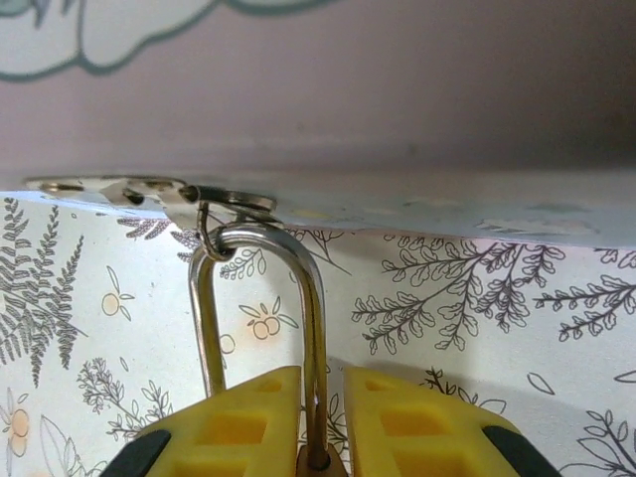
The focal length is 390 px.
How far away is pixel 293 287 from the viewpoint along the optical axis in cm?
10.7

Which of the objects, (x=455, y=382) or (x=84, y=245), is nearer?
(x=455, y=382)

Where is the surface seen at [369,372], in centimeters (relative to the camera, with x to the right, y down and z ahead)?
(1.1, 2.9, 8.5)

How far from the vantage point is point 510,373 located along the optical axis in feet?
0.272

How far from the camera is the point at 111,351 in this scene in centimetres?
13.4

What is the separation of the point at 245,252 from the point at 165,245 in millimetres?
32

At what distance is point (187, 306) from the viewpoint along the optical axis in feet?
0.398

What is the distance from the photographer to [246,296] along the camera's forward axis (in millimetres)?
113

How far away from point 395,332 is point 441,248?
0.076ft

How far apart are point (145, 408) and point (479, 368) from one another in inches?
4.07

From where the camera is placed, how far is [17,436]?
5.92 inches

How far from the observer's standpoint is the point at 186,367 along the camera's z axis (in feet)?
0.391

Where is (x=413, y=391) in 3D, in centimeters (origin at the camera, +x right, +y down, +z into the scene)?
(1.8, 3.0, 7.6)

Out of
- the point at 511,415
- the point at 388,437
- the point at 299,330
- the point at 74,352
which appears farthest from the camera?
the point at 74,352

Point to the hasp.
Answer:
(159,189)

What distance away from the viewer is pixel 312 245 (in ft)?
0.346

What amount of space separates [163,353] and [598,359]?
117 mm

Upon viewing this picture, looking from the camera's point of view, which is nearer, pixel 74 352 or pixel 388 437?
pixel 388 437
